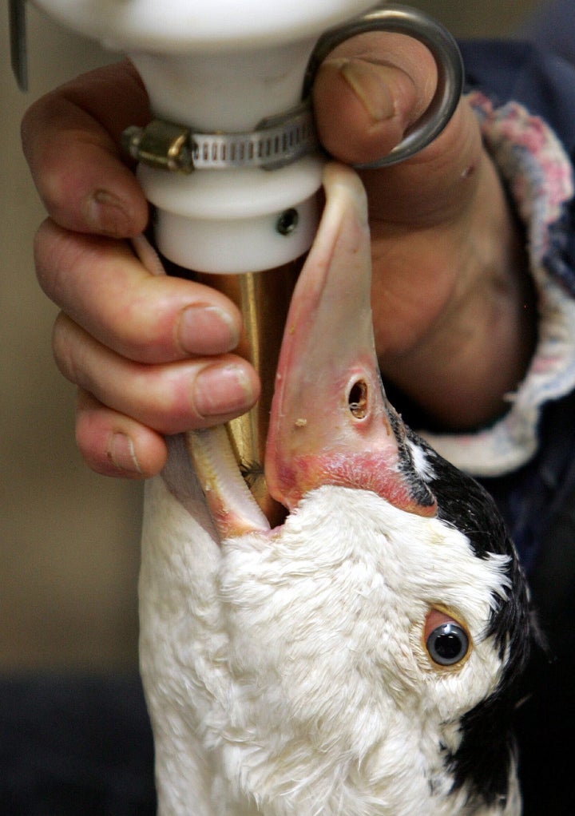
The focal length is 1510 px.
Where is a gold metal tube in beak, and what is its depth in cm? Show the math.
Position in the image: (263, 357)
Opposite edges: (263, 271), (270, 523)
Size in the image = √((270 − 263)² + (523 − 271)²) = 252 px
Physical size ≈ 4.8 cm
Distance = focal length × physical size ÷ size in the image = 1510 × 4.8 ÷ 252 = 28.8 cm
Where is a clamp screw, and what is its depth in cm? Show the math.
Position in the image: (160, 145)
Opposite edges: (121, 135), (192, 155)
Size in the image = √((192 − 121)² + (155 − 135)²) = 74 px
Physical size ≈ 1.2 cm
Distance = focal length × physical size ÷ size in the image = 1510 × 1.2 ÷ 74 = 24.5 cm
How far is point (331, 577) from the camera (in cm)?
29.7
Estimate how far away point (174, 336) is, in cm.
27.9
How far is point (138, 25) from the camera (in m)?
0.218
